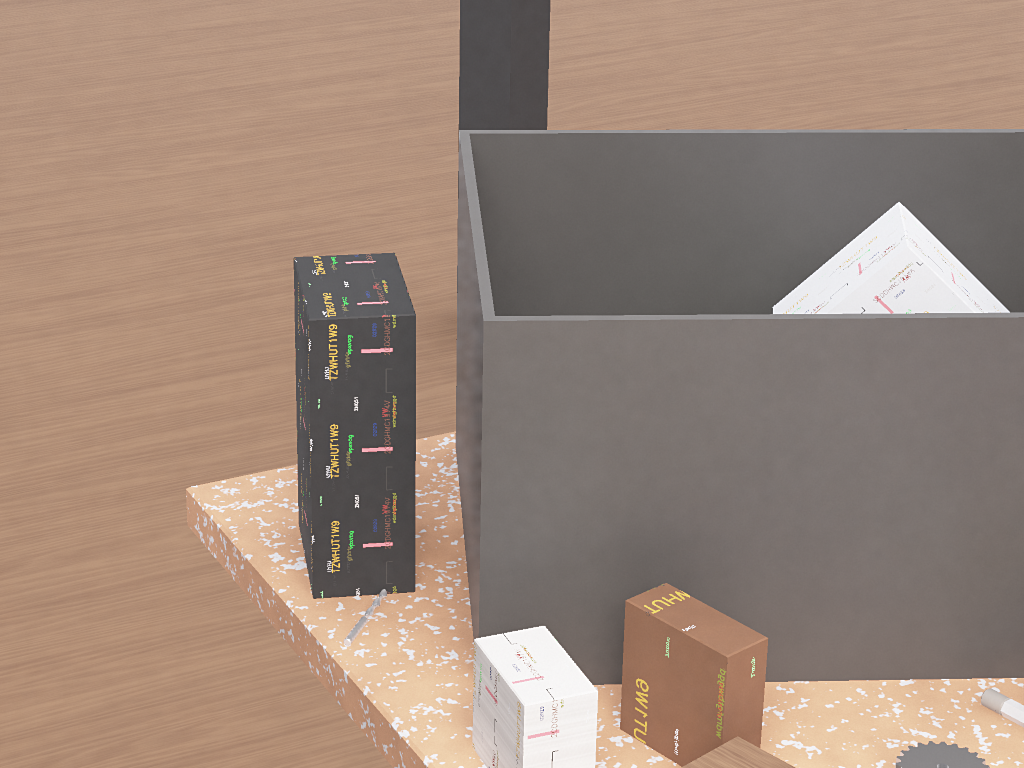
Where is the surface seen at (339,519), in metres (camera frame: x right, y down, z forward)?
(-0.100, 0.078, 1.446)

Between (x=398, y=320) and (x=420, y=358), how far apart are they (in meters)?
2.152

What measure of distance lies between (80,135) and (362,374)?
3.082 meters

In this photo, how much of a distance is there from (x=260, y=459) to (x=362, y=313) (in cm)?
187.3

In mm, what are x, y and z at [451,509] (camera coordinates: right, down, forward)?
(-38, 79, 1572)

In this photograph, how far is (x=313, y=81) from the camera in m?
4.688

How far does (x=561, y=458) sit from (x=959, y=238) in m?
0.406

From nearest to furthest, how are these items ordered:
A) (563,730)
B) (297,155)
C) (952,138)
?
(563,730) < (952,138) < (297,155)

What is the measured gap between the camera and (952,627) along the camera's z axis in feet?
4.541

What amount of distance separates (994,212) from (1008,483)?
303 millimetres

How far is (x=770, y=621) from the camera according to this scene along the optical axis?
1375 millimetres

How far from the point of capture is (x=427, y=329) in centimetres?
364.4

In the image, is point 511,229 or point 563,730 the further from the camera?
point 511,229

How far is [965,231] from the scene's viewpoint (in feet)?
5.262

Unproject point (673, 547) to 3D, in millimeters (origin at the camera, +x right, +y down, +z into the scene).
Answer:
(87, 88, 1352)

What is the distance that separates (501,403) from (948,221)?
423 millimetres

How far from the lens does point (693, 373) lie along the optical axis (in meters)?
1.309

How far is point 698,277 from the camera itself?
5.269ft

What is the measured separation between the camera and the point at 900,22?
5.114 meters

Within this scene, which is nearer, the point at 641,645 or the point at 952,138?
the point at 641,645

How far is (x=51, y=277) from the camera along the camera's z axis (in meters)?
3.796

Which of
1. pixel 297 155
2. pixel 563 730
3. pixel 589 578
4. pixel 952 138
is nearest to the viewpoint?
pixel 563 730
